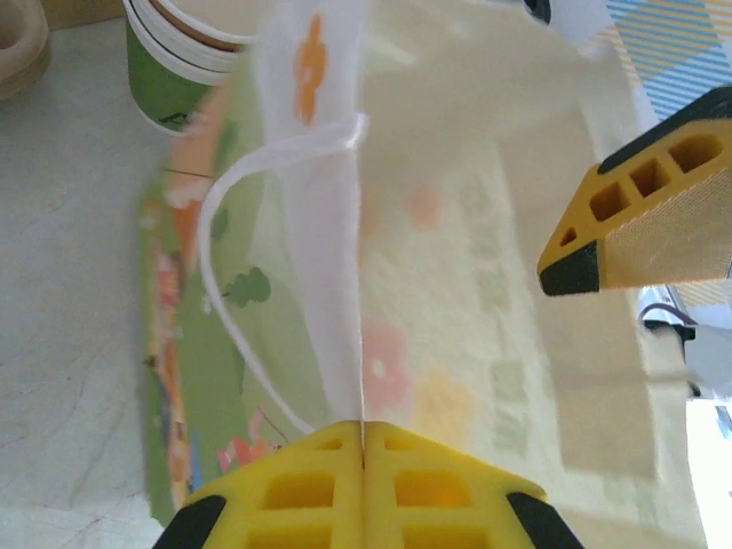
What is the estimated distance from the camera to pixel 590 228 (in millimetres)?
128

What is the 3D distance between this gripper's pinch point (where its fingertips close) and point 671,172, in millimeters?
107

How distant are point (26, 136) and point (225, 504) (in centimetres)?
32.4

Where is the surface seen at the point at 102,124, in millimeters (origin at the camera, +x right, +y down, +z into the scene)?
(-181, -107, 312)

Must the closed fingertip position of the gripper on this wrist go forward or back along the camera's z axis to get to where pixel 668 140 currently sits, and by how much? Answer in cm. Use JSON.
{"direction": "forward", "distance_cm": 3.0}

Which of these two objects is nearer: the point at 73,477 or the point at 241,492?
the point at 241,492

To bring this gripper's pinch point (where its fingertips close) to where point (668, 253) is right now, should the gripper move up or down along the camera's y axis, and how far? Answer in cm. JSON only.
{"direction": "up", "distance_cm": 4.2}

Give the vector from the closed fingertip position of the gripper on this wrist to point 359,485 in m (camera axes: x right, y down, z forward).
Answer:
(-0.001, -0.004, -0.027)

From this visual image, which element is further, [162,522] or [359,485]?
[162,522]

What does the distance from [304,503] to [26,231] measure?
29.6 cm

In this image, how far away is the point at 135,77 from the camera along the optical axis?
28.6 cm

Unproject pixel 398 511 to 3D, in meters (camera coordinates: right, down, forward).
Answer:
(0.005, 0.031, 0.059)

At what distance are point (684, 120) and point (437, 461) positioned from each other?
0.117 m

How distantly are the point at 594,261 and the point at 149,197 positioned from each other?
281 mm

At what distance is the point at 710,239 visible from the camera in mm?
128

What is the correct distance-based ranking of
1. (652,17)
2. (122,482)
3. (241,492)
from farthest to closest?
(652,17), (122,482), (241,492)

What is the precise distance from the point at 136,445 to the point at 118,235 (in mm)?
142

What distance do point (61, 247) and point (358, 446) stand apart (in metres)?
0.290

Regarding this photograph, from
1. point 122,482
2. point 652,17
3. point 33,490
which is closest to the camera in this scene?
point 33,490

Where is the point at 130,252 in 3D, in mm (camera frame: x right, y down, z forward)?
(-158, -16, 309)

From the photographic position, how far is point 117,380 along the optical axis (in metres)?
0.293

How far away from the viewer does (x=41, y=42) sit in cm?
25.0

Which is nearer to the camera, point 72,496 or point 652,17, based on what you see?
point 72,496

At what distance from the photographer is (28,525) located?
258 millimetres

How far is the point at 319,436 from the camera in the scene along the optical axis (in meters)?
0.081

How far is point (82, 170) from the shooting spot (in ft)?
0.990

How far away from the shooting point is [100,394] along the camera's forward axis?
0.940 feet
